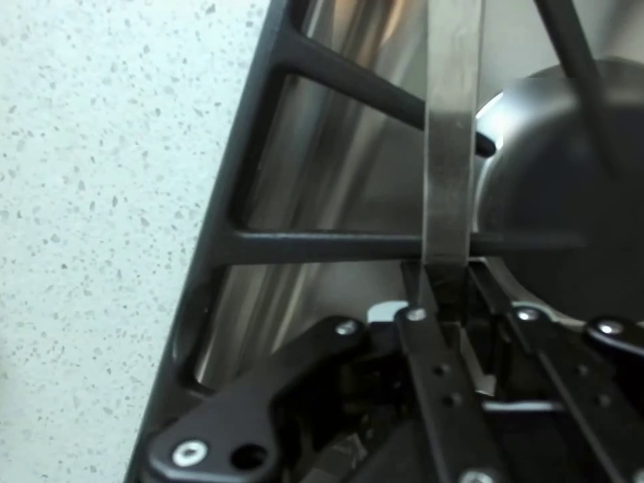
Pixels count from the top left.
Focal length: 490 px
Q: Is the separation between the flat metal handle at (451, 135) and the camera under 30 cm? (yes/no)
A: Yes.
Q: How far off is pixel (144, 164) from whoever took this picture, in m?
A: Around 0.222 m.
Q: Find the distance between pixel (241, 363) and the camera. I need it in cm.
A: Around 22.8 cm.
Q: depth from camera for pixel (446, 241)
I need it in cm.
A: Around 15.4 cm.
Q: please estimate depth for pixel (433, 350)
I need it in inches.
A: Around 4.1 in.
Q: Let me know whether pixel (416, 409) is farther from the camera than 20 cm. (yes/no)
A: No.
